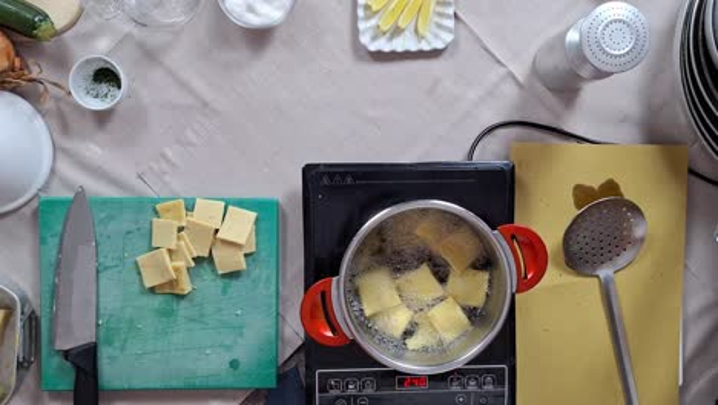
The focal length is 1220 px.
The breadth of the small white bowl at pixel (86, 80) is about 0.07 meters.
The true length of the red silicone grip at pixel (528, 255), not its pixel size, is 0.08 meters.
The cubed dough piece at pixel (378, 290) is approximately 0.05 meters in width.
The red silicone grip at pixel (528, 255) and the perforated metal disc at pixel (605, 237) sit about 0.16 meters from each other.
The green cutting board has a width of 0.31 meters.
